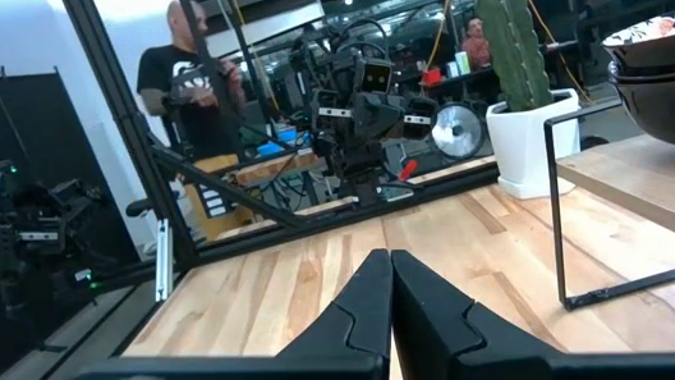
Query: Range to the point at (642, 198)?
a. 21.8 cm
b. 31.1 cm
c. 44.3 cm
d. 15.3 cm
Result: a.
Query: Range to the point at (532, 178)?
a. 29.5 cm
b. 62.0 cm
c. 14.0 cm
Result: b.
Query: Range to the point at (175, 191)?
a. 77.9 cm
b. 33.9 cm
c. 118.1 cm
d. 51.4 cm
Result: a.
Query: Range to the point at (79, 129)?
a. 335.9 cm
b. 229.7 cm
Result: a.
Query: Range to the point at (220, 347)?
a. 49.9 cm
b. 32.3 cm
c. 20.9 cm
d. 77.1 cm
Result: a.
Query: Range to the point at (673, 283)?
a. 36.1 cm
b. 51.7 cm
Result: a.
